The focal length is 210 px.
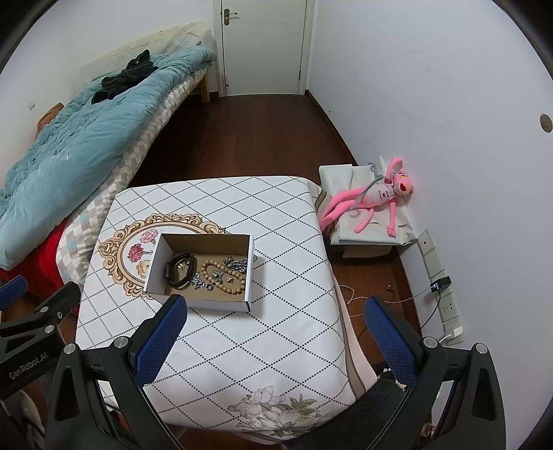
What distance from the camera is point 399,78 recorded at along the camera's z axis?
0.596 metres

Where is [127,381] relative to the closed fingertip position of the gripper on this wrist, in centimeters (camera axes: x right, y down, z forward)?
(-4.7, 0.9, -8.7)

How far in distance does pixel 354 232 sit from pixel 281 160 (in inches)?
29.04

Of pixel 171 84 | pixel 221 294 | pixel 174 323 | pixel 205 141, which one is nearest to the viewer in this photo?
pixel 174 323

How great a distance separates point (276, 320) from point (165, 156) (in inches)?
55.03

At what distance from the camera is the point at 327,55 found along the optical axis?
1228mm

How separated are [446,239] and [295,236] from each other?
54.7 cm

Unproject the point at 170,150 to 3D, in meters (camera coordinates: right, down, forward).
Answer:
(-0.760, -0.618, 1.336)

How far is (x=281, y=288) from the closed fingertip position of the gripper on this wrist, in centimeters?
26.7

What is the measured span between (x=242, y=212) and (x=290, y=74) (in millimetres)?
2098

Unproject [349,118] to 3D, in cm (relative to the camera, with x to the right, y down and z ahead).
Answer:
(48.3, -75.6, 117.5)

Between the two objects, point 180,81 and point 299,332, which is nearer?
point 299,332

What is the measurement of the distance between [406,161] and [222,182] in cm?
72.4

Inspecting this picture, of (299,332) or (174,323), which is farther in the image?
(299,332)

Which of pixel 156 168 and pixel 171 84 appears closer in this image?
pixel 171 84

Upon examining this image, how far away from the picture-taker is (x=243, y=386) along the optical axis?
0.942 feet

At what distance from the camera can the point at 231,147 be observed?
1348mm

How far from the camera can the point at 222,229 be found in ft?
1.498

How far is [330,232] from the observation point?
812 millimetres

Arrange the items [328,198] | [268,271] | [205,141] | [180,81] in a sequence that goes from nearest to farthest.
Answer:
[268,271], [328,198], [180,81], [205,141]

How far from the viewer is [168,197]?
0.504 meters

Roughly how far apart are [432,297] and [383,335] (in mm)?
779

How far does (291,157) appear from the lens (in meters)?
1.309

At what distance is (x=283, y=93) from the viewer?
1.972 m

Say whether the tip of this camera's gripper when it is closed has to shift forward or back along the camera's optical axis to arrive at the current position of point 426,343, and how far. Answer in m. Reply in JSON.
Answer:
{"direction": "back", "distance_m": 0.068}

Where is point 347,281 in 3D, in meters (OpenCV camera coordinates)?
(0.311, 0.198, 0.854)

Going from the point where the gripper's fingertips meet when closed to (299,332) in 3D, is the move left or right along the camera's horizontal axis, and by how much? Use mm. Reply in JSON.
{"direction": "right", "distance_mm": 43}
